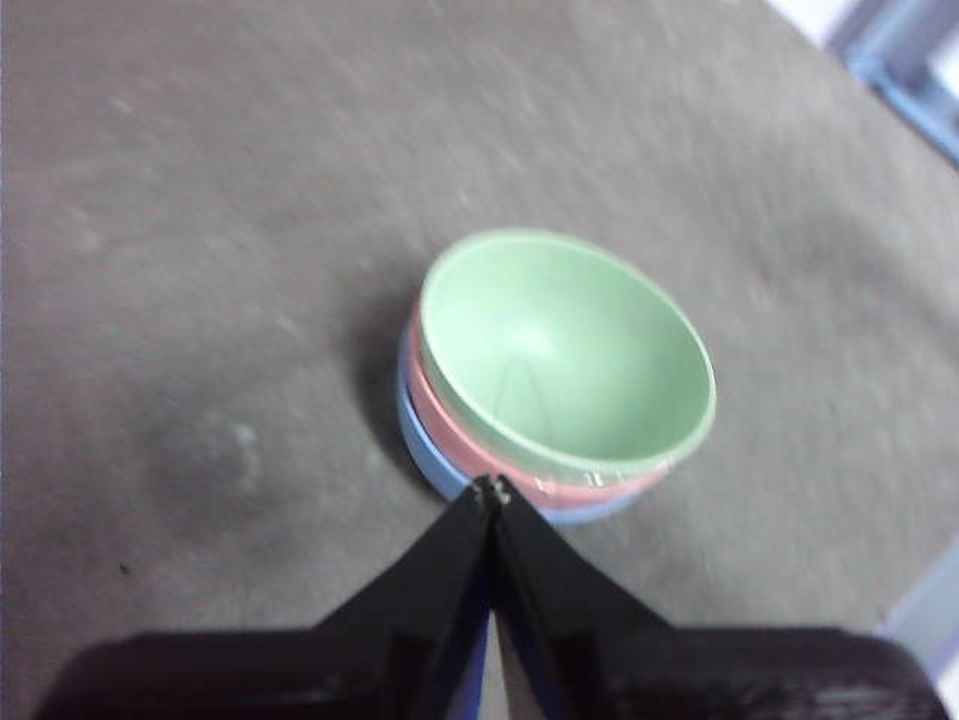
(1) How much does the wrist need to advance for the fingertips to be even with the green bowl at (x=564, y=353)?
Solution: 27.5 cm
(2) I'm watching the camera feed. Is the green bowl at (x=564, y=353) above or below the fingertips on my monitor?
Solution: above
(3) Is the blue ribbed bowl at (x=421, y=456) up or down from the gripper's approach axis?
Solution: down
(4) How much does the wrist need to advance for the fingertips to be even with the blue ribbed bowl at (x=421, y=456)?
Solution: 18.0 cm
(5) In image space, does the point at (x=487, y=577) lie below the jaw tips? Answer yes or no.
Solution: yes
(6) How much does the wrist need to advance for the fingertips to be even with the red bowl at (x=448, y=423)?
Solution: 15.9 cm
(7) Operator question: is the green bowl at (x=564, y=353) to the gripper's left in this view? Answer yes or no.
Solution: no
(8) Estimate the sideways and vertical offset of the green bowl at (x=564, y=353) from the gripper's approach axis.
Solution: right: 4.5 cm, down: 6.9 cm
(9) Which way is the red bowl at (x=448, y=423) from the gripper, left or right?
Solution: left
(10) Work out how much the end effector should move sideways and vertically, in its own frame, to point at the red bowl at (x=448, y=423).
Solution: left: 1.9 cm, down: 6.1 cm
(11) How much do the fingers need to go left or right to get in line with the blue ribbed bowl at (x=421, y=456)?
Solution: left: 3.4 cm
